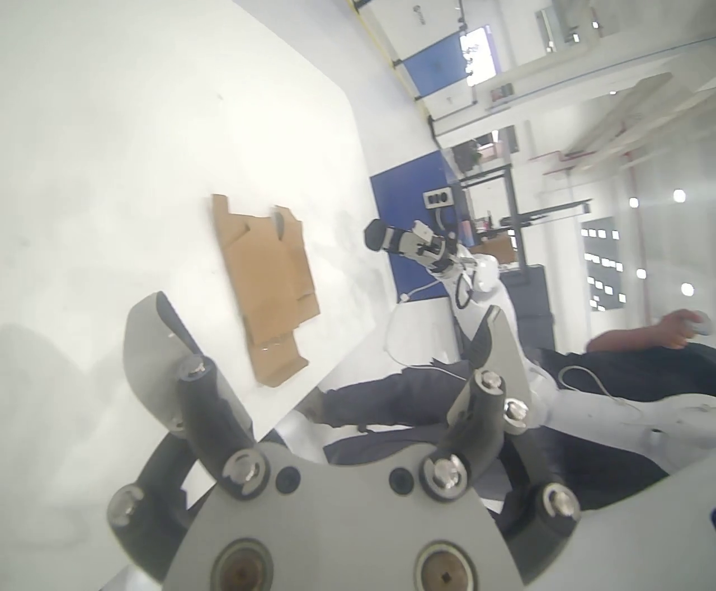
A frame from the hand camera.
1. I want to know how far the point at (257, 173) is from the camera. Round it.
It's roughly 37 cm from the lens.
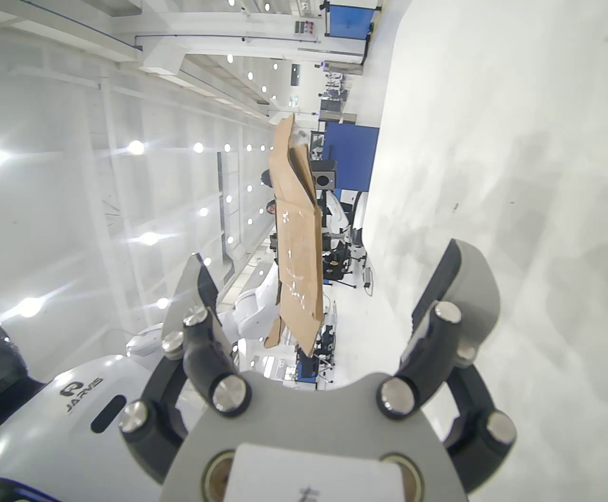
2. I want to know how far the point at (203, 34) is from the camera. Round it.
It's roughly 370 cm from the lens.
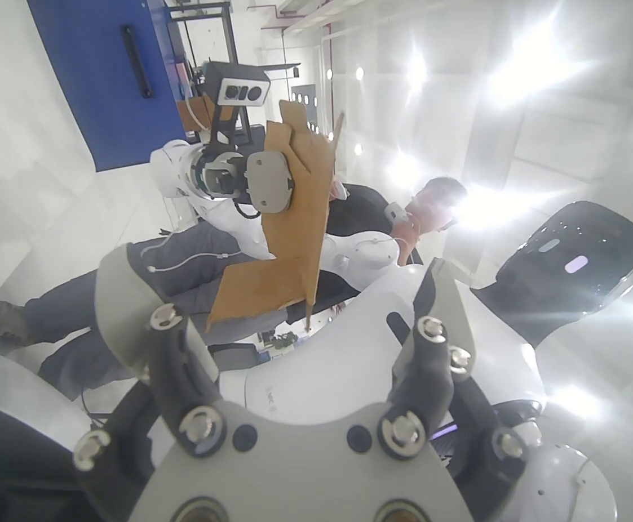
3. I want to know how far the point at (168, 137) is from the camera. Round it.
It's roughly 62 cm from the lens.
